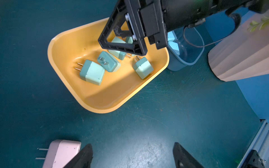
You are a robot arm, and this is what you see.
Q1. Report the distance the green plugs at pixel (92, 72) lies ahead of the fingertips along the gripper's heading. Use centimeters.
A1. 12.9 centimeters

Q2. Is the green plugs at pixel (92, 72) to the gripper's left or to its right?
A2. Left

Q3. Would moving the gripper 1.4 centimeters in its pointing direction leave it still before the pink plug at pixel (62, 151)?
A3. Yes

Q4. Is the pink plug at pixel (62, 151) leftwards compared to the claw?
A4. Yes

